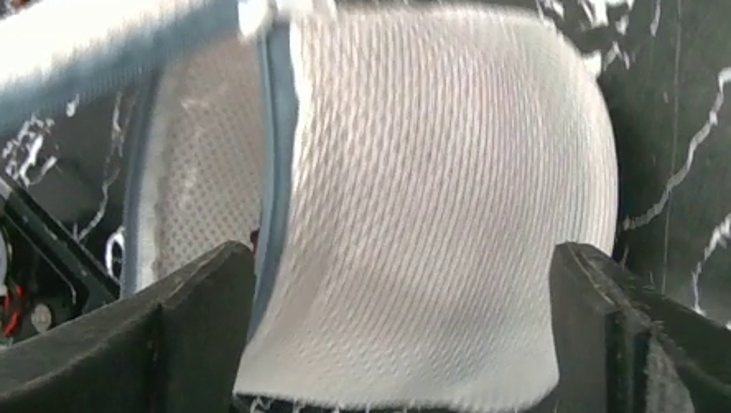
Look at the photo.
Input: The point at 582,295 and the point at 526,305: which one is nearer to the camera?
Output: the point at 582,295
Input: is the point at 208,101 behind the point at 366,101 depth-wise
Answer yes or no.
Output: yes
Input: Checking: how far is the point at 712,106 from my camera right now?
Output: 10.4 in
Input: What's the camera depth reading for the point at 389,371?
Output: 8.5 in
